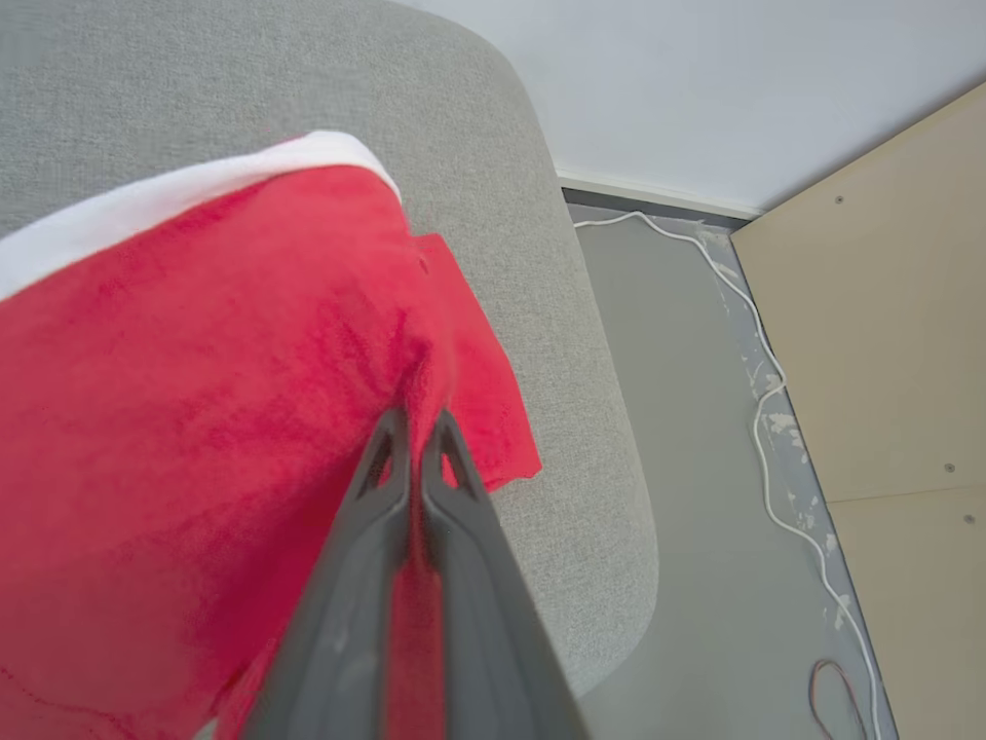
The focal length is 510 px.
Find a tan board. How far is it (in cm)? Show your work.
Pixel: (915, 263)
Opposite edges: (912, 128), (954, 486)
Apparent size = √((954 − 912)² + (486 − 128)²) = 360 px
Actual size ≈ 59.7 cm
Distance = focal length × actual size ÷ apparent size = 510 × 59.7 ÷ 360 = 84.6 cm
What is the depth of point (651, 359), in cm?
85.5
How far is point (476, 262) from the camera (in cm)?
32.0
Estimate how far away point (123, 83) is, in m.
0.251
